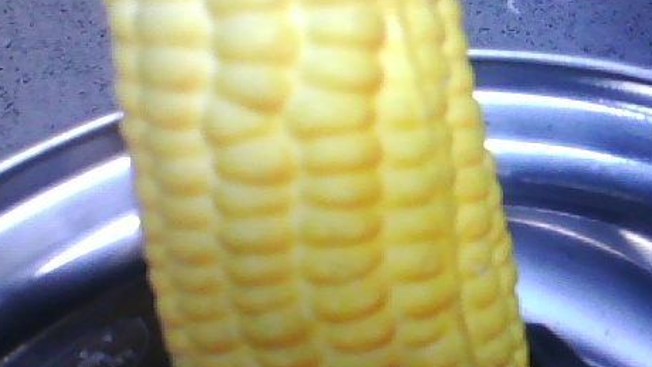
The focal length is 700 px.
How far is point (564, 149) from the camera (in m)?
0.124
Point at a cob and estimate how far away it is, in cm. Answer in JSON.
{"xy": [329, 258], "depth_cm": 7.5}
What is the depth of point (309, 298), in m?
0.076
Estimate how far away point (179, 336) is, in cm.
8.2
